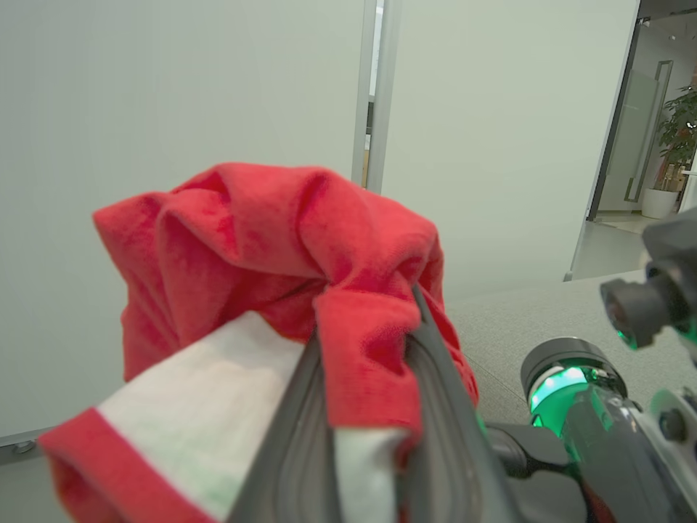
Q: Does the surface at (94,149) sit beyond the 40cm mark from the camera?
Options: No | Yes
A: Yes
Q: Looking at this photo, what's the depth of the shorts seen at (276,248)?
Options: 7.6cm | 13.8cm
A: 7.6cm
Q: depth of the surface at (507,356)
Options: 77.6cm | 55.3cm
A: 55.3cm
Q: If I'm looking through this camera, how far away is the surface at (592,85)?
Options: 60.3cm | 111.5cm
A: 111.5cm
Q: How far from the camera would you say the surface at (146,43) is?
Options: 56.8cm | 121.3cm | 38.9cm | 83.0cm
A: 56.8cm
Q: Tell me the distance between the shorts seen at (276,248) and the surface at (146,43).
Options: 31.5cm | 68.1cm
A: 68.1cm
